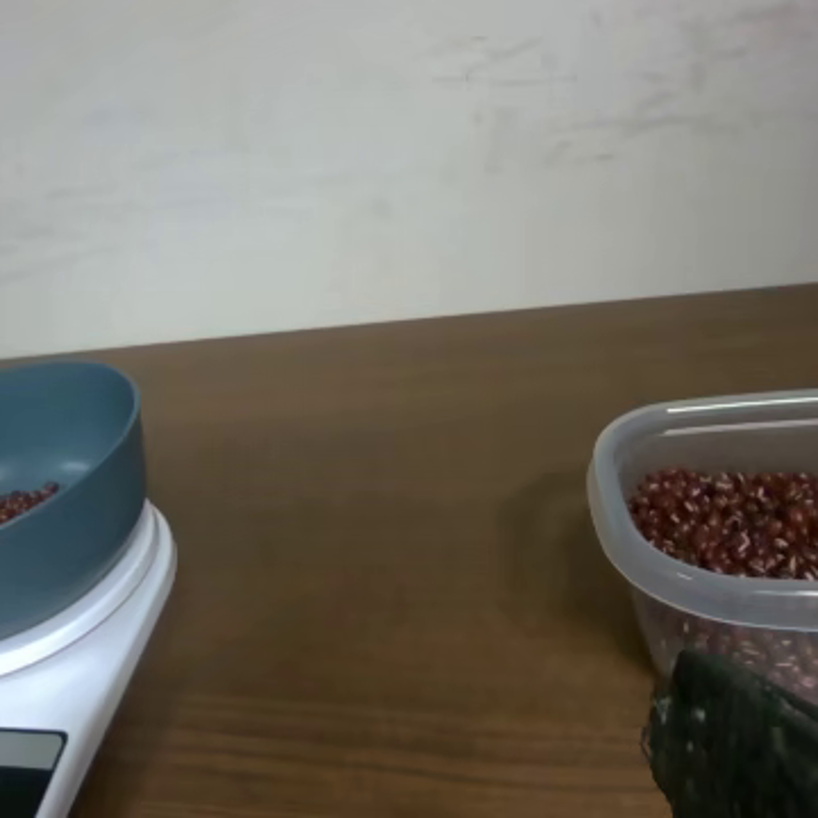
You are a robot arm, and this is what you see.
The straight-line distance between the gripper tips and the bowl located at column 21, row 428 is 353 mm.
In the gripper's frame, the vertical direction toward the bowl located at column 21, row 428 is down.
